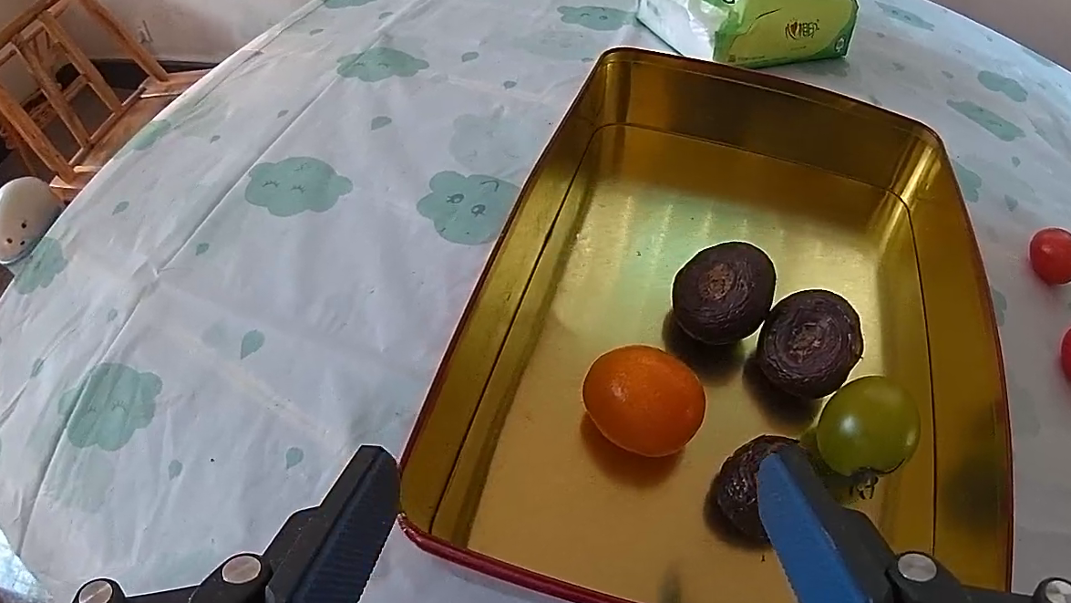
Query: If someone looks at this photo as it is, which side, left or right, should they search for the green tomato located at (867,431)?
Result: right
Query: If the green tomato located at (867,431) tows the orange fruit located at (644,399) behind it, which way is the pair heading in the image, left or right?
Result: right
